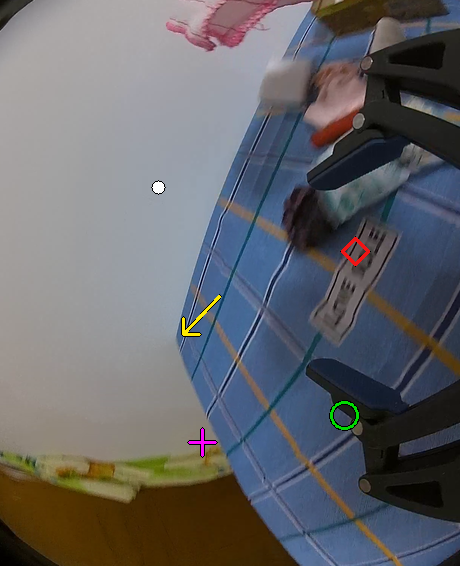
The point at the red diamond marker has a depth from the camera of 17.5 cm.
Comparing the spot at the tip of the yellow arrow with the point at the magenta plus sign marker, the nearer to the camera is the spot at the tip of the yellow arrow.
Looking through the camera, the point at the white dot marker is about 33.7 cm away.
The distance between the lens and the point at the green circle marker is 15.7 cm.
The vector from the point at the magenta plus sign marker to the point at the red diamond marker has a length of 108.1 cm.
